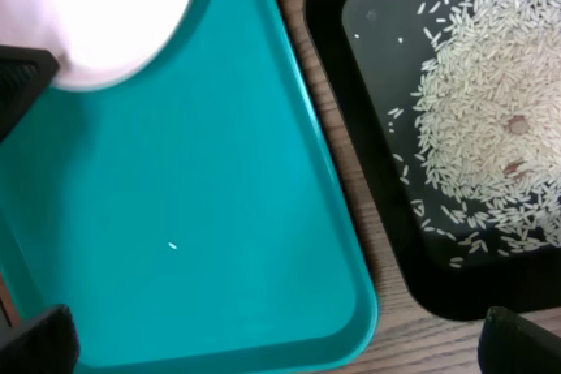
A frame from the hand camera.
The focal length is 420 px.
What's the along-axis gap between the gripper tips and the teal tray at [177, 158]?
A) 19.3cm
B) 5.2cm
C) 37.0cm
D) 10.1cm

A)

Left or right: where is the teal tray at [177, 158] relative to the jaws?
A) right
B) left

B)

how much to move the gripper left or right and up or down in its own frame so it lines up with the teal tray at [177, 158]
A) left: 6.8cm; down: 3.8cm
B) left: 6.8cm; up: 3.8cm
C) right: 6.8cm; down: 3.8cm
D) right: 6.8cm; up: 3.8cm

A)

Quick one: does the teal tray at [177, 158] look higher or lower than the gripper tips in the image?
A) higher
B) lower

A)

